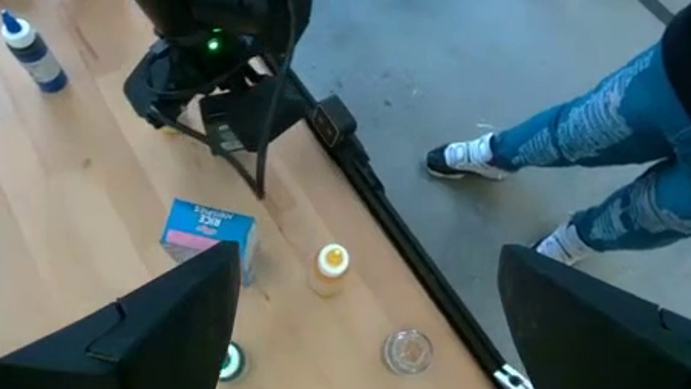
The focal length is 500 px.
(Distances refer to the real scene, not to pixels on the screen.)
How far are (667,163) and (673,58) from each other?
22.9 cm

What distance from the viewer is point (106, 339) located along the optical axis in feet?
0.205

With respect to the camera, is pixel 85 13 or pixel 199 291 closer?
pixel 199 291

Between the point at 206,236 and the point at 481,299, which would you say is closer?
the point at 206,236

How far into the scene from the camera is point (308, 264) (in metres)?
0.539

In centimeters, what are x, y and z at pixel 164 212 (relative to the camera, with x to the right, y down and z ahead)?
(-20.0, 1.9, 53.8)

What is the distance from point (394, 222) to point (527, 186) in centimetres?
112.2

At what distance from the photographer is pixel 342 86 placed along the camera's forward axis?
63.69 inches

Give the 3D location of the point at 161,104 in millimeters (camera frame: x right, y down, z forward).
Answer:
(-151, -74, 398)

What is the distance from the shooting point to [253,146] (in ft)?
1.330

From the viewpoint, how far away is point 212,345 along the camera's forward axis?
0.089 meters

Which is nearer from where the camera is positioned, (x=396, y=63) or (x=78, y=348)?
(x=78, y=348)

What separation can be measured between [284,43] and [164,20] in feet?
0.314

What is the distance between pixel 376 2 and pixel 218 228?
5.070 ft

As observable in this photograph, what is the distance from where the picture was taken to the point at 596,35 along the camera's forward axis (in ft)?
5.961

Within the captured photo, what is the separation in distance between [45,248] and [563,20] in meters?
1.862

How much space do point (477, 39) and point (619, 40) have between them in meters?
0.537

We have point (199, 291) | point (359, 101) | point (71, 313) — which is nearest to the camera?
point (199, 291)

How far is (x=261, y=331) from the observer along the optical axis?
19.94 inches

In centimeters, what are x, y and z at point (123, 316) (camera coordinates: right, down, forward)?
(-3.2, 1.7, 6.9)

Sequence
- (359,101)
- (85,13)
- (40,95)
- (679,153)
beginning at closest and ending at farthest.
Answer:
(40,95) → (85,13) → (679,153) → (359,101)

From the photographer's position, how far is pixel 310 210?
1.843 ft

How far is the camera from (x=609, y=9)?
187.3cm
